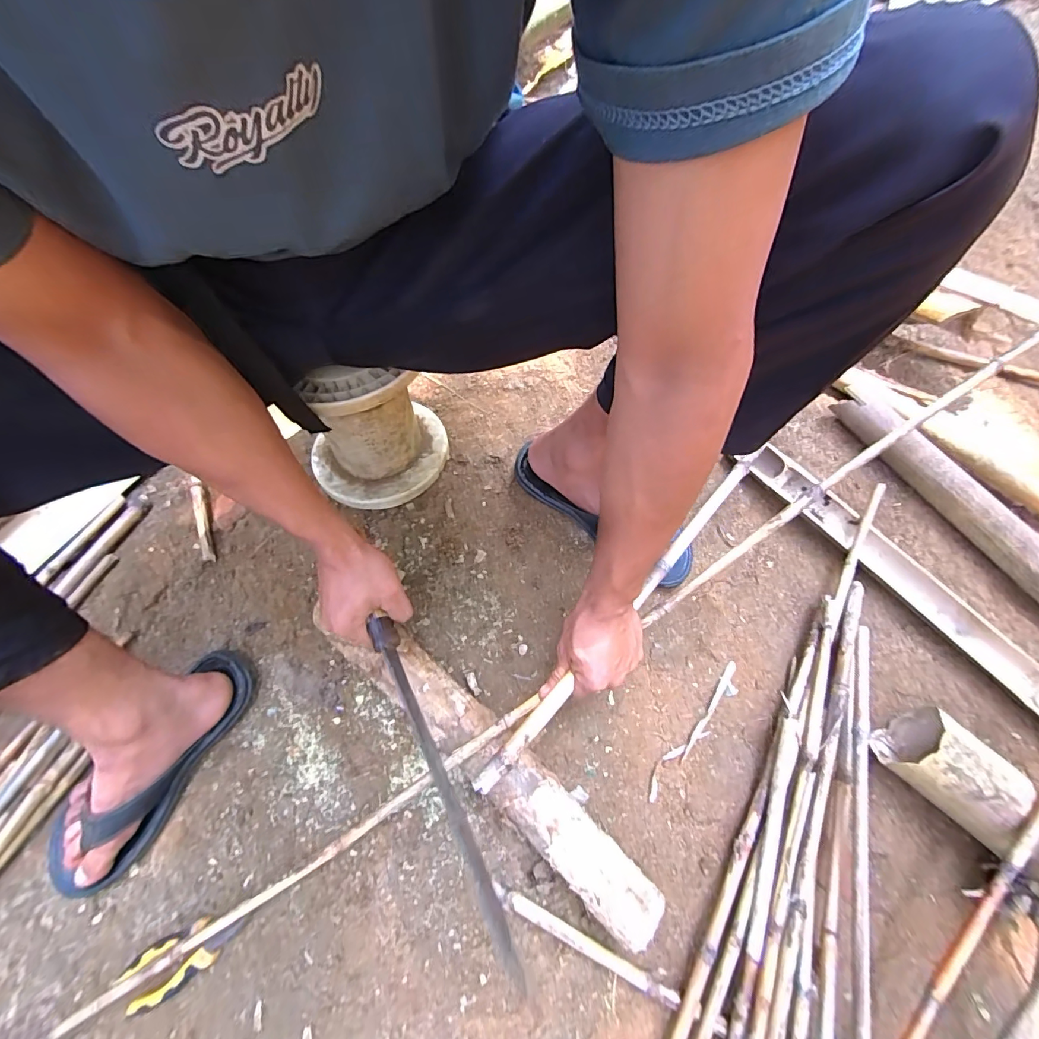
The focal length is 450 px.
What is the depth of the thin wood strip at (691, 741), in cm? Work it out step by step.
Opposite edges: (735, 671), (648, 795)
Actual span ≈ 18.8 cm
Span in pixels = √((735 − 648)² + (795 − 671)²) = 151 px
Depth = focal length × actual span ÷ span in pixels = 450 × 18.8 ÷ 151 = 56.0 cm
